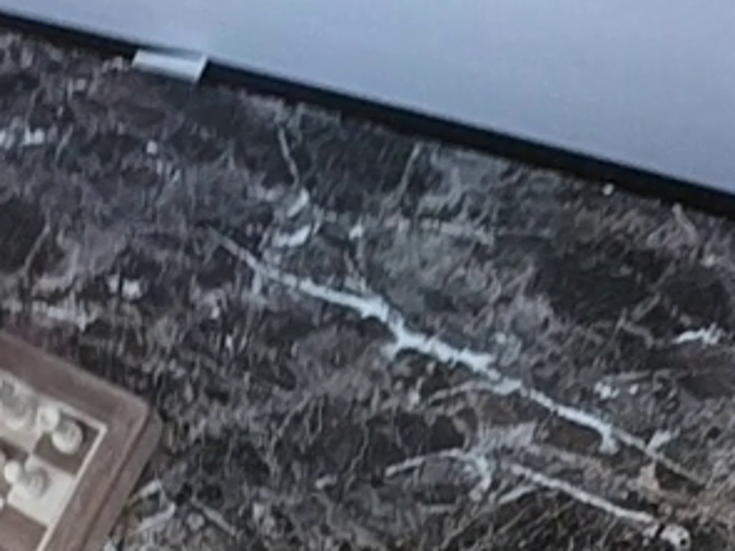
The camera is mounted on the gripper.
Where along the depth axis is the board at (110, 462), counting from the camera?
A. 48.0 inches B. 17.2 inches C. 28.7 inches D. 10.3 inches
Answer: B
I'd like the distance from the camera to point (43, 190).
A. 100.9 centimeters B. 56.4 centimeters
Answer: B
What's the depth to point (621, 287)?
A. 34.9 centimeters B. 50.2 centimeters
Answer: B
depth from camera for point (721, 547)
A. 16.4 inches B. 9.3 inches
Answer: A
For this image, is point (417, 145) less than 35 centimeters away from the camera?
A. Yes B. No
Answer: B
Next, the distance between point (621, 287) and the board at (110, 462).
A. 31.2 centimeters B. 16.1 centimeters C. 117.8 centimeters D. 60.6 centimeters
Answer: A
